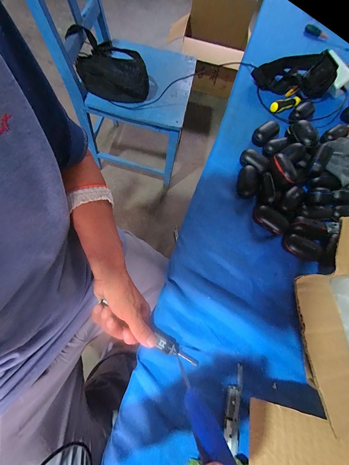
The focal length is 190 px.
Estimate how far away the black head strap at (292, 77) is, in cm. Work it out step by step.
Opposite edges: (253, 80), (338, 65)
True size ≈ 22.4 cm
Apparent size = √((338 - 253)² + (80 - 65)²) = 86 px
Depth = focal length × true size / apparent size = 190 × 22.4 / 86 = 49.5 cm
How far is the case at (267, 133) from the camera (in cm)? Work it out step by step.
Opposite edges: (252, 142), (278, 124)
True size ≈ 7.2 cm
Apparent size = √((278 - 252)² + (142 - 124)²) = 32 px
Depth = focal length × true size / apparent size = 190 × 7.2 / 32 = 42.8 cm
